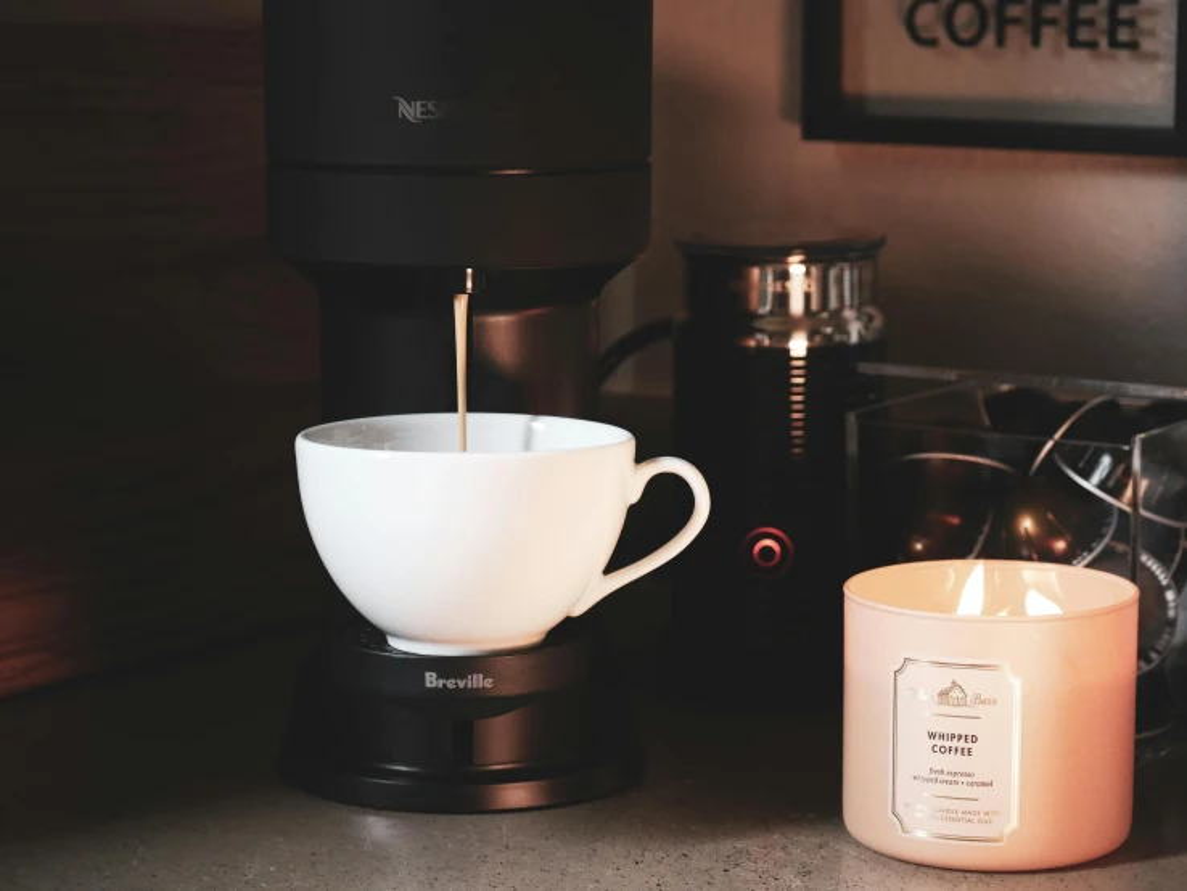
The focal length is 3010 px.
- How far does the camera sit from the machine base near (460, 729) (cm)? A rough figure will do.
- 111 cm.
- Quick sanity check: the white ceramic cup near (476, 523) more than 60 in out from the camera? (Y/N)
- N.
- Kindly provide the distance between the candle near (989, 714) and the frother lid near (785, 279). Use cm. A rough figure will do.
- 25 cm.
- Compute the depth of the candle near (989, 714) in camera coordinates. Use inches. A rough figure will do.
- 41 in.
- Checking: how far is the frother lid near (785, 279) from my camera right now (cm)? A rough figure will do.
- 123 cm.
